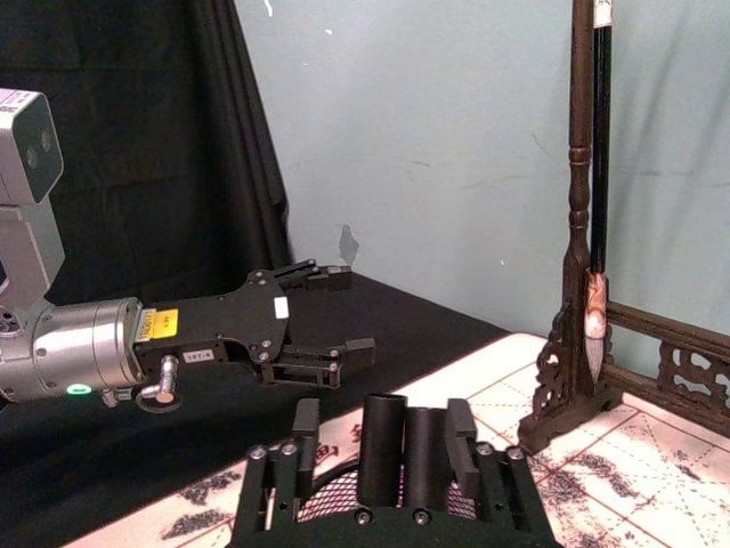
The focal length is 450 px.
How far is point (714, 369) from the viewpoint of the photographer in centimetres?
24.8

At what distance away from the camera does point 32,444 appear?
436mm

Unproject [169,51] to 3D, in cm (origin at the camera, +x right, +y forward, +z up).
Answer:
(-36.0, 83.0, 41.5)

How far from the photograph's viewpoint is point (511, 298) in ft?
1.676

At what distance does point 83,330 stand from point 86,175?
2.039 ft

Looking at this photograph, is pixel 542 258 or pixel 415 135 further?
pixel 415 135

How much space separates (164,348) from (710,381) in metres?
0.323

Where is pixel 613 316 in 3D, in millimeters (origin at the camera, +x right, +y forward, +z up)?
(164, 292, -28)

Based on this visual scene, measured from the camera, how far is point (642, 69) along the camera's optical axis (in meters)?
0.332

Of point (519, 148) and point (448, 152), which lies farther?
point (448, 152)

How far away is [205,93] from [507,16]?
0.640 m

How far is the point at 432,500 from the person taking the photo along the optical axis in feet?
0.591

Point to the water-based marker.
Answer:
[382, 445]

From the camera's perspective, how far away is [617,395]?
0.359 m

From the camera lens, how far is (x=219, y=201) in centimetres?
92.9

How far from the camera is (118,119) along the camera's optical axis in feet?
2.598

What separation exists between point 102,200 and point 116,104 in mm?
171

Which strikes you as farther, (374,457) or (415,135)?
(415,135)
